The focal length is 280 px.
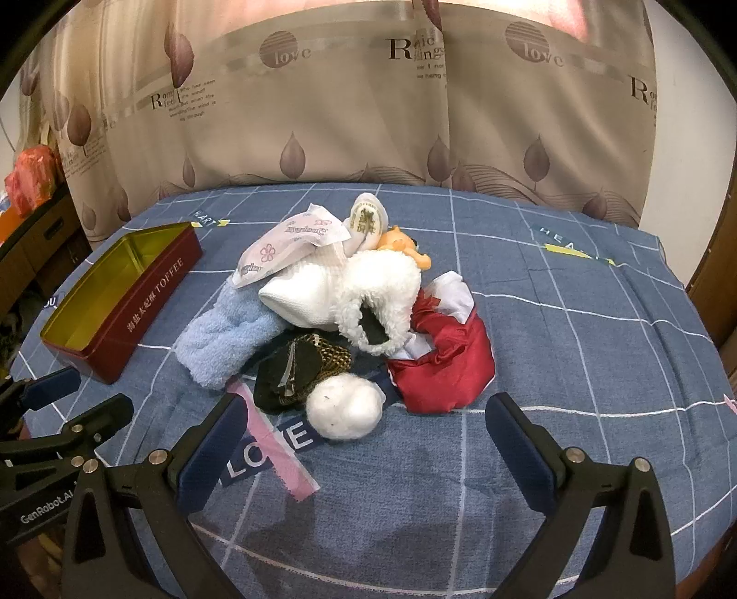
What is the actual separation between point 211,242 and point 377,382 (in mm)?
329

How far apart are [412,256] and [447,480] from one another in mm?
162

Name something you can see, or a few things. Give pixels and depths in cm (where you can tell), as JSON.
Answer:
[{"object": "desk", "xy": [575, 349], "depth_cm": 20.8}, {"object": "white pompom", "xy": [344, 406], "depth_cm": 15.0}, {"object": "red cloth", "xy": [444, 368], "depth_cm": 16.9}, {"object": "light blue sock", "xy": [226, 338], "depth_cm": 19.2}, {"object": "dark mesh pouch", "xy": [300, 368]}]

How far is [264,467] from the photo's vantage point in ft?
0.499

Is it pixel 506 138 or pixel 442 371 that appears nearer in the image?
pixel 442 371

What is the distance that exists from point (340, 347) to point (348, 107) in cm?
41.5

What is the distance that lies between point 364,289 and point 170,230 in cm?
34.0

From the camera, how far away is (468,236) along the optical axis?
343mm

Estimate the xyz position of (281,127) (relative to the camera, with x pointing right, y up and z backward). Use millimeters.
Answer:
(-157, 338, -421)

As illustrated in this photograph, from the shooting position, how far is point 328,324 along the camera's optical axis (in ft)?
0.654

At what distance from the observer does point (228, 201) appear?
1.556 ft

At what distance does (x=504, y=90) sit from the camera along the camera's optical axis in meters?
0.311

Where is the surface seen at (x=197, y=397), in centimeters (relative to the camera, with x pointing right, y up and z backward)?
(-13.2, -6.6, -18.6)

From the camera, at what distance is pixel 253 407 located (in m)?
0.185

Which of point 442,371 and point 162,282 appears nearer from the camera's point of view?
point 442,371

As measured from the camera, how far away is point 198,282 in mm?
295

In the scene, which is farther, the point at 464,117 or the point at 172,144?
the point at 172,144

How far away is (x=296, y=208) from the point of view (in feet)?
1.368
